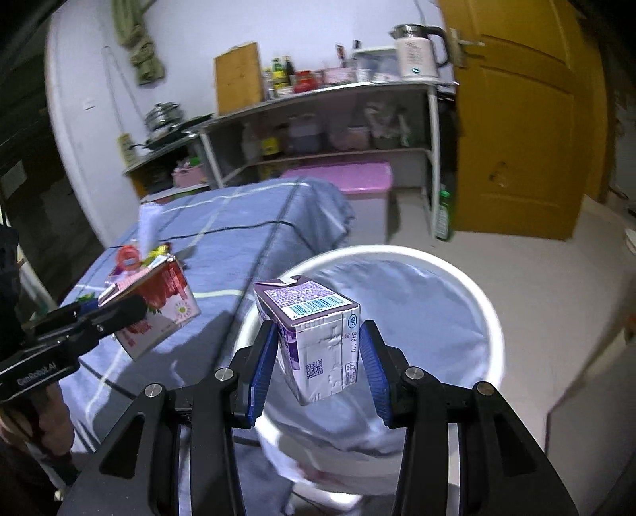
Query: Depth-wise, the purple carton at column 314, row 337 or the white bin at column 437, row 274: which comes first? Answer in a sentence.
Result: Out of the purple carton at column 314, row 337 and the white bin at column 437, row 274, closest to the camera is the purple carton.
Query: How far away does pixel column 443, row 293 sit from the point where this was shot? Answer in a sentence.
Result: From the lens, pixel column 443, row 293 is about 9.6 in away.
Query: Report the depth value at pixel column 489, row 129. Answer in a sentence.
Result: Pixel column 489, row 129 sits 27.9 in from the camera.
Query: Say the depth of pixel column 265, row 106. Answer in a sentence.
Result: Pixel column 265, row 106 is at a depth of 32.9 in.
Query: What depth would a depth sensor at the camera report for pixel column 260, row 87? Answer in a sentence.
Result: The image puts pixel column 260, row 87 at a depth of 42.3 in.
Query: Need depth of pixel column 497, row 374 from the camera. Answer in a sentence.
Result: Relative to the camera, pixel column 497, row 374 sits at a depth of 5.3 in.
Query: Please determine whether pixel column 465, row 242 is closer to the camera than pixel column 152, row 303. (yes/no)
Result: no
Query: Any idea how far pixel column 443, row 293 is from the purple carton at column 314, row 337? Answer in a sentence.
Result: The distance from pixel column 443, row 293 to the purple carton at column 314, row 337 is 7.7 in.
